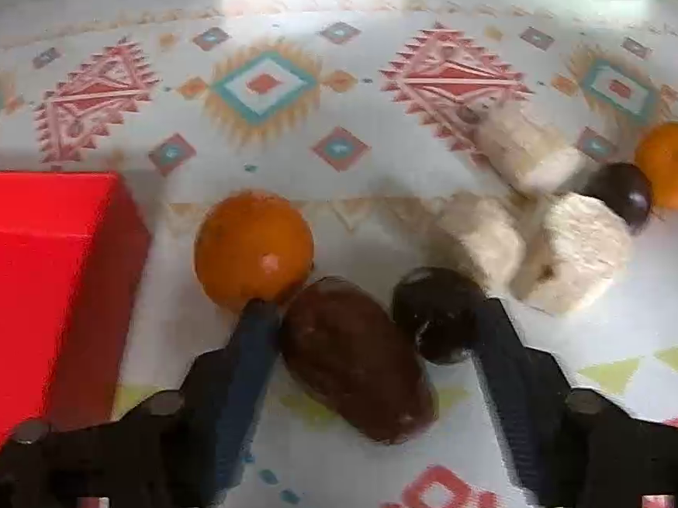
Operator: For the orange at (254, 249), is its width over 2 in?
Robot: No
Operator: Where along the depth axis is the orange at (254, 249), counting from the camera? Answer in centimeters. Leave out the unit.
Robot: 11.9
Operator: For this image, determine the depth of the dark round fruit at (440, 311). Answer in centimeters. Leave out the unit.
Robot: 11.9
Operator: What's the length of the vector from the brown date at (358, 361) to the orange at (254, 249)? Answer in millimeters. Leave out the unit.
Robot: 39
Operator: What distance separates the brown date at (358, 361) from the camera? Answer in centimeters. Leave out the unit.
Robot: 10.7
